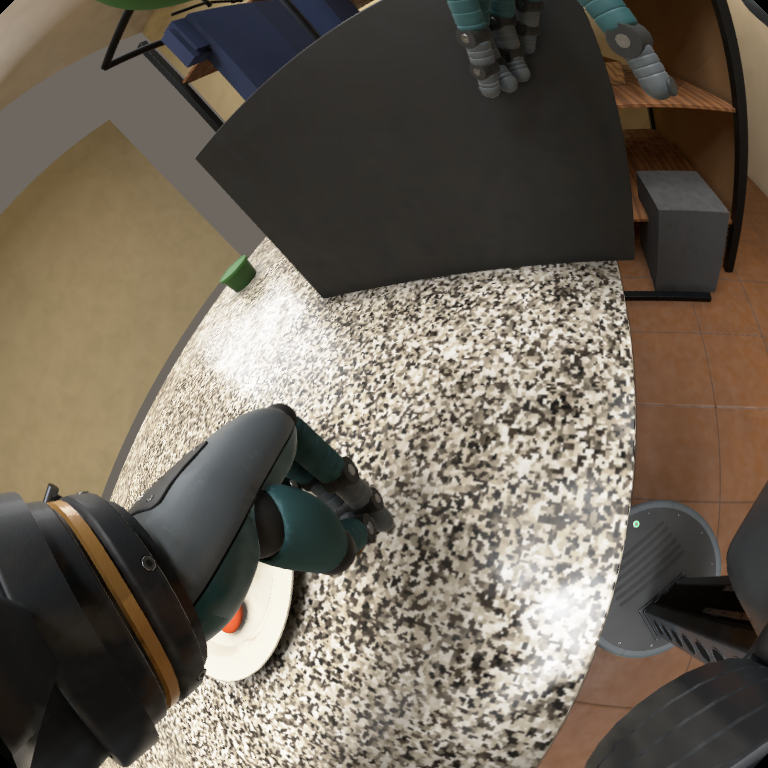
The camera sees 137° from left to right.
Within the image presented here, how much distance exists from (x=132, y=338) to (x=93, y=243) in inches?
72.79

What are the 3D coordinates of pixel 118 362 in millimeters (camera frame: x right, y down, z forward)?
(-4386, -355, 4031)

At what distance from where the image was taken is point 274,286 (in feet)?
2.195

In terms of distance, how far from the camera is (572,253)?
271mm

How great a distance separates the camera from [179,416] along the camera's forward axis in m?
0.589

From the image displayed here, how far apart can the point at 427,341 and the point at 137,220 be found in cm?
637.1

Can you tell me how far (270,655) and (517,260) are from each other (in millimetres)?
455

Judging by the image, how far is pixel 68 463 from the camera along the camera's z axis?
3.238 m

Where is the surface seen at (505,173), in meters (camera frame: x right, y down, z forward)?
(0.108, -0.187, 0.228)

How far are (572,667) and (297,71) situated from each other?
496 mm

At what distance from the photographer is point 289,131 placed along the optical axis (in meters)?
0.247

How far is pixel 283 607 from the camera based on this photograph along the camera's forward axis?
0.220 meters

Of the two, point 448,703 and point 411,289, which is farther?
point 411,289

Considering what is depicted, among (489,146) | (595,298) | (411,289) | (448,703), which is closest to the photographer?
(448,703)

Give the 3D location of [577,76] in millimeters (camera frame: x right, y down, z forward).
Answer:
(141, -224, 124)

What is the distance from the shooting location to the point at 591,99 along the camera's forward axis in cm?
13.5

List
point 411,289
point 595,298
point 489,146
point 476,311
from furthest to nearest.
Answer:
point 411,289 > point 476,311 > point 595,298 > point 489,146

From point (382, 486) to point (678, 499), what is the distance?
3.672 ft

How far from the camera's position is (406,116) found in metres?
0.209

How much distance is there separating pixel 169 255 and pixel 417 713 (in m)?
6.468

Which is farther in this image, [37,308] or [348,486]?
[37,308]

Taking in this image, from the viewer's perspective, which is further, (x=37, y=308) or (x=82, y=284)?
(x=82, y=284)

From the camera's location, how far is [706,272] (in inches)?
33.75
